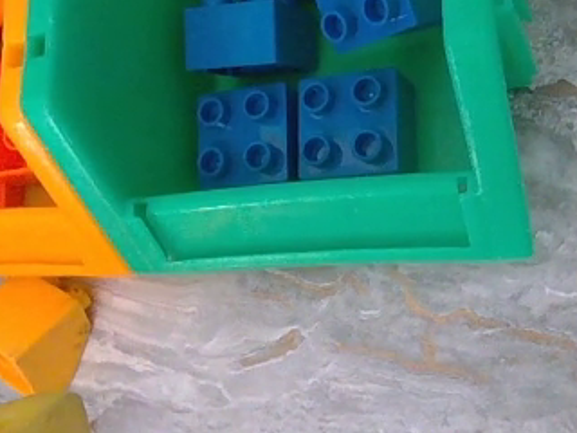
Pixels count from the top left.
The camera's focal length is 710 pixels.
Operator: Which is the more faraway one, the loose orange brick at (26, 331) or pixel (522, 309)?
Robot: Of the loose orange brick at (26, 331) and pixel (522, 309), the more remote from the camera is the loose orange brick at (26, 331).
Operator: Judging from the image, how far is pixel (561, 282) from pixel (163, 239)?
Robot: As the crow flies, pixel (561, 282) to pixel (163, 239) is 114 millimeters.
Operator: Check which of pixel (514, 224) and pixel (172, 294) is farther from the camera.
Robot: Of pixel (514, 224) and pixel (172, 294), the one sitting further away is pixel (172, 294).
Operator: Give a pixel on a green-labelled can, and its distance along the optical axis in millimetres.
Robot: I don't see a green-labelled can.
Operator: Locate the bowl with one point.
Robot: This image doesn't seem to have a bowl in it.
Operator: Which is at a greater distance from the camera, the green bin at (323, 233) or pixel (500, 87)?
Robot: For the green bin at (323, 233) versus pixel (500, 87), the deeper object is the green bin at (323, 233).
